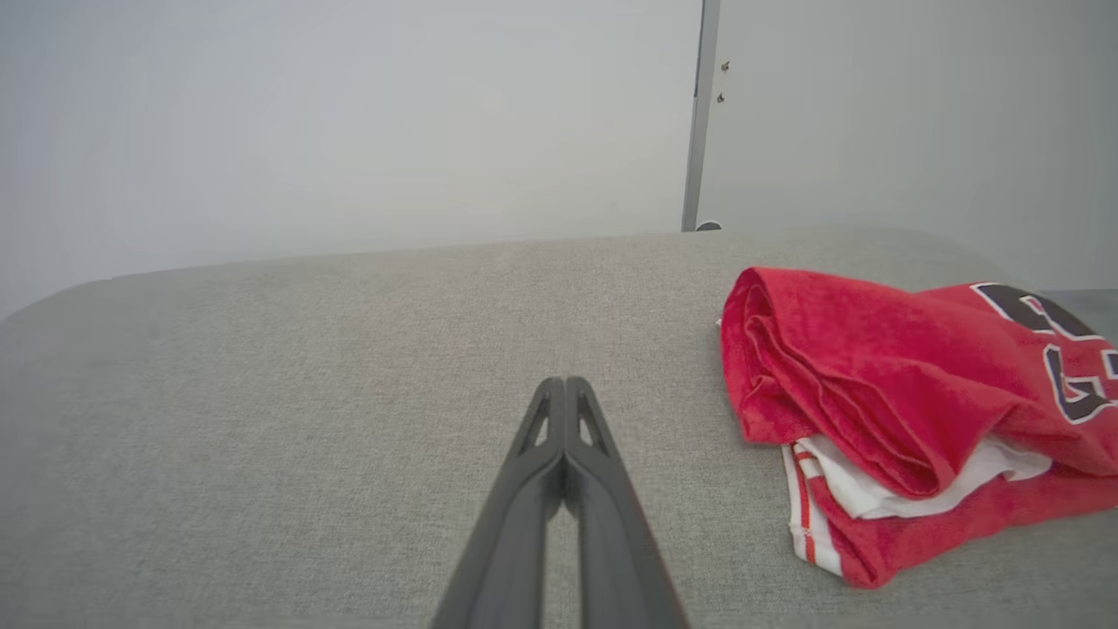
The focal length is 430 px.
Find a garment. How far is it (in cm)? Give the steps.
Location: (902, 378)
Opposite edges: (919, 293), (919, 562)
Apparent span = 562 - 293 = 269 px
Actual span ~ 13.0 cm
Depth = focal length * actual span / apparent span = 430 * 13.0 / 269 = 20.8 cm
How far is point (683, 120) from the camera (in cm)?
56.3
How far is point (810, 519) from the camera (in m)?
0.197
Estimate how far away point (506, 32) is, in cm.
51.1
